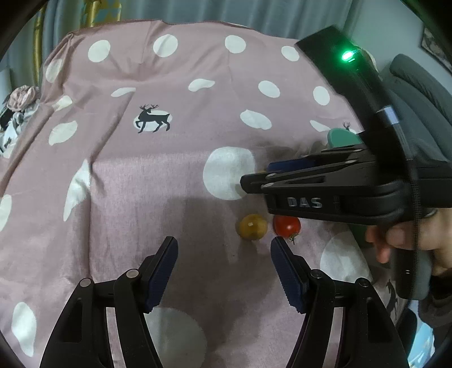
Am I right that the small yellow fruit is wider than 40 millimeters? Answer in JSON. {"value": false}
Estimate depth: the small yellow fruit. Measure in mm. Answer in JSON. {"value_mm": 159}
